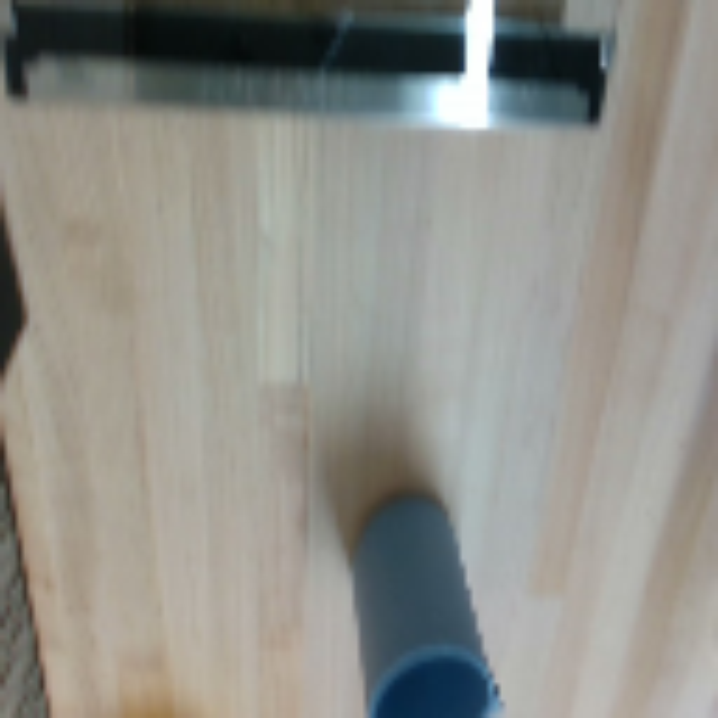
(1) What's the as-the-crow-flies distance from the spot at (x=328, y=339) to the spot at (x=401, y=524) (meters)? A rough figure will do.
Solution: Roughly 0.11 m.
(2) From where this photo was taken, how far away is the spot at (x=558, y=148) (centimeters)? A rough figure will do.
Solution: Roughly 39 cm.
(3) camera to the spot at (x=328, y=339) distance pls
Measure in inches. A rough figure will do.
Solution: Roughly 17 in.
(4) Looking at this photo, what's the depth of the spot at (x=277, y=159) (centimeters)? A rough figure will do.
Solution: Roughly 37 cm.
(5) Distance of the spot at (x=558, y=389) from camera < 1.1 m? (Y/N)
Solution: Y.
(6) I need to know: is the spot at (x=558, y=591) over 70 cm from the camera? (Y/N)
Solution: N.
